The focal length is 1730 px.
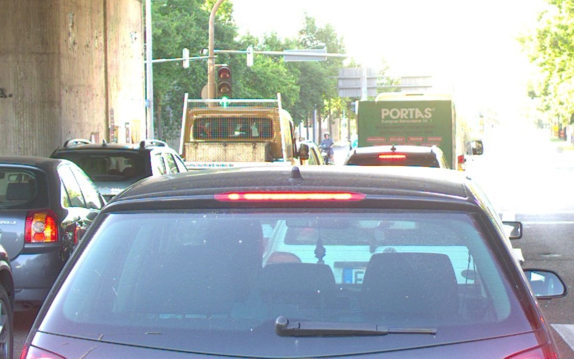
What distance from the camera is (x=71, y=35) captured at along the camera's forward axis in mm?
30674

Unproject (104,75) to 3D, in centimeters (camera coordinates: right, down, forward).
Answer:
(-347, -196, 3310)

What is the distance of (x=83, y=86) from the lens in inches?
1234

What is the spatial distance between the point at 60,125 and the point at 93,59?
7.29 ft

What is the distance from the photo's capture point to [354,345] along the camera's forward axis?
14.2 feet

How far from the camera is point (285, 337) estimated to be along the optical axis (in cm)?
432

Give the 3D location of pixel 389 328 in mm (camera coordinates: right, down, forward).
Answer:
(266, 383, 4483)

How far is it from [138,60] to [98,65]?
11.6ft

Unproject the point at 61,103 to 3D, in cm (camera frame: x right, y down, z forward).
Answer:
(-395, -133, 3049)

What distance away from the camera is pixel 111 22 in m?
33.8

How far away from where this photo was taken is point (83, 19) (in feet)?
103

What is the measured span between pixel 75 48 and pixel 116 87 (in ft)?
10.8

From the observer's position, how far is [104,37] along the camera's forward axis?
109 ft

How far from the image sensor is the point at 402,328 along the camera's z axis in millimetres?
4475

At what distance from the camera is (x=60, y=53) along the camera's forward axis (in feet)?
100
